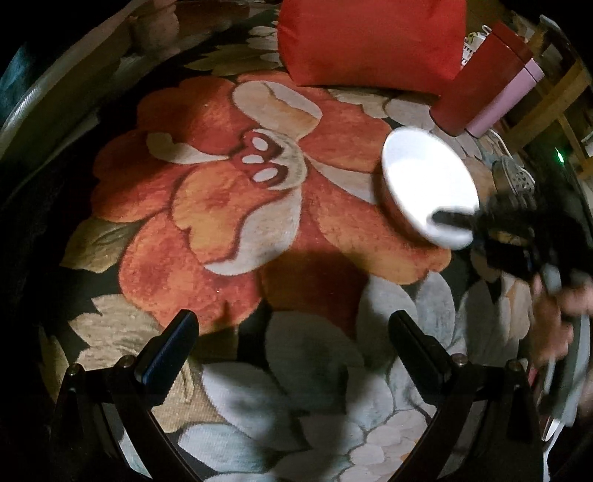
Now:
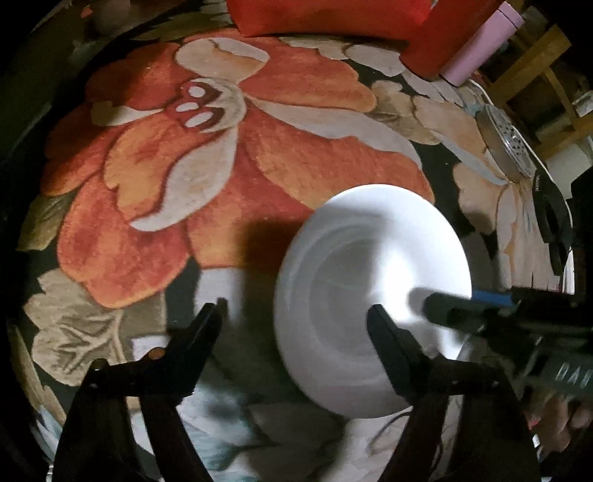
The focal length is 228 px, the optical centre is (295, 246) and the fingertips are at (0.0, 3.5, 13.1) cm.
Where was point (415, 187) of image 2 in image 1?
[437, 249]
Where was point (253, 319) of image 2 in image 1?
[309, 351]
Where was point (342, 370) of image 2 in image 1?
[379, 388]
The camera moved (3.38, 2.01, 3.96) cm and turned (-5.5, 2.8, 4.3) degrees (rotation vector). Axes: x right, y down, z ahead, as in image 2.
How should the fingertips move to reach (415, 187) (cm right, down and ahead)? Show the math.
Same point in image 1: (437, 249)
Lens distortion: too large to triangulate
Estimated depth ≈ 17.3 cm
Right of the camera ≈ 10.3 cm
Down from the camera ≈ -5.1 cm
From the fingertips = (right, down, depth) - fingertips = (10.3, -5.1, 17.3) - (0.0, 3.5, 13.1) = (10.3, -8.6, 4.2) cm
Would closing now pinch that exact spot? no
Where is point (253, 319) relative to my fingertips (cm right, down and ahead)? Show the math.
Same point in image 1: (309, 351)
Lens distortion: too large to triangulate
Estimated depth ≈ 13.0 cm
Right of the camera ≈ -2.5 cm
Down from the camera ≈ 4.4 cm
From the fingertips = (right, down, depth) - fingertips = (-2.5, 4.4, 13.0) - (0.0, 3.5, 13.1) = (-2.5, 0.9, -0.1) cm
Would closing now pinch that exact spot? maybe
